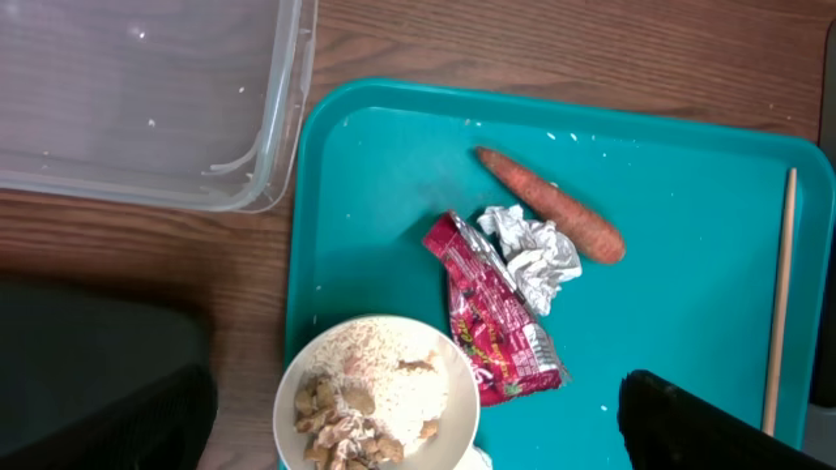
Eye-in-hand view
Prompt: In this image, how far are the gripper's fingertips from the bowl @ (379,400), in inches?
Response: 7.4 inches

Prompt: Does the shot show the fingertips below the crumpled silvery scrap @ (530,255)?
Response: yes

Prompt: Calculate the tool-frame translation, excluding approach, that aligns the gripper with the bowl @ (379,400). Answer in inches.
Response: 1.0 inches left; 5.5 inches down

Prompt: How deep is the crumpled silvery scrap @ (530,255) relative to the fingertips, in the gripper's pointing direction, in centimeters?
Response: 16.0 centimeters

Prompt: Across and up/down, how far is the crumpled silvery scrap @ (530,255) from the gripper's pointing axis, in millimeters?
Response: 69 millimeters right; 53 millimeters down

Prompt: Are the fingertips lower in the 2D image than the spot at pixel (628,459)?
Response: no

